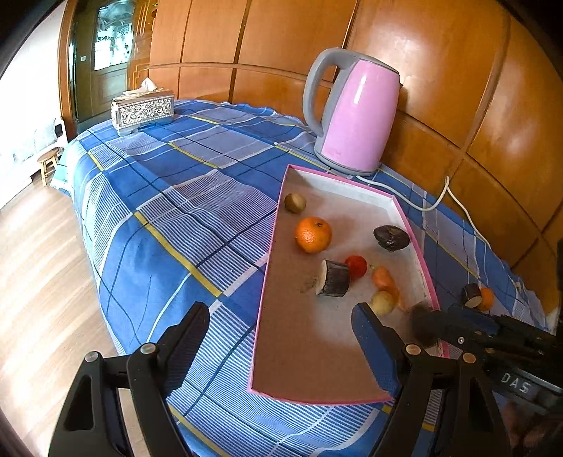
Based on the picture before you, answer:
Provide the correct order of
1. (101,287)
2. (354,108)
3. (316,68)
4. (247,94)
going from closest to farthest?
(101,287)
(316,68)
(354,108)
(247,94)

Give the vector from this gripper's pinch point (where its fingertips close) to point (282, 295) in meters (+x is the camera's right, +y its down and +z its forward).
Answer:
(0.002, 0.012, 0.063)

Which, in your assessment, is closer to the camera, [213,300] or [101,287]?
[213,300]

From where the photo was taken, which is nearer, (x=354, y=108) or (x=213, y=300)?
(x=213, y=300)

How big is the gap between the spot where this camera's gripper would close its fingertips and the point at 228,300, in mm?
70

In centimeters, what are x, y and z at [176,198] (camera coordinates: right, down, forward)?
(-13.6, -6.1, 25.9)

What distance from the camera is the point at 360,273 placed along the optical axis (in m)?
0.212

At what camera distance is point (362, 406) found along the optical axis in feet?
0.446

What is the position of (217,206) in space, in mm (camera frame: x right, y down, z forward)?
(-77, -48, 259)

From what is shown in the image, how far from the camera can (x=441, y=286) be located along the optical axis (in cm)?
25.2

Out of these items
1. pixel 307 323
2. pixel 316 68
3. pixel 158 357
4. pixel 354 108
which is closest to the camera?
pixel 158 357

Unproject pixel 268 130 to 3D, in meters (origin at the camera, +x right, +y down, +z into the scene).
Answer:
(-0.029, -0.292, 0.497)

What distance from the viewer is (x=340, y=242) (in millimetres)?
258

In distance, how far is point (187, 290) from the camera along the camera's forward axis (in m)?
0.183

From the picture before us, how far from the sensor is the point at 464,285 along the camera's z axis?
26.9cm

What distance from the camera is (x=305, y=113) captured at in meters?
0.346

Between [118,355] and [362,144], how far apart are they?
520 mm

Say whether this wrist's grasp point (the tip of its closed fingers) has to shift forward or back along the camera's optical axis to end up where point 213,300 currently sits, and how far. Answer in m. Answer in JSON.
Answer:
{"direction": "forward", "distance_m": 0.051}

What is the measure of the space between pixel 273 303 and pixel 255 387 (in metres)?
0.081

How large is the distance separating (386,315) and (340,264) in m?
0.079

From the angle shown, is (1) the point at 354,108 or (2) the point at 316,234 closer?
(2) the point at 316,234

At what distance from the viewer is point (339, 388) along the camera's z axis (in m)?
0.143

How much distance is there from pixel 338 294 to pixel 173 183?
0.871ft

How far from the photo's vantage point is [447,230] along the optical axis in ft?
1.203

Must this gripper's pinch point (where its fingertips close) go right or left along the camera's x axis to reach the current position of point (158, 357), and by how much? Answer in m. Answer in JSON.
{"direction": "left", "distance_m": 0.045}

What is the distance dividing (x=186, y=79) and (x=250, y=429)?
1143mm

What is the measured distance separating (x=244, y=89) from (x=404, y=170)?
1.952 feet
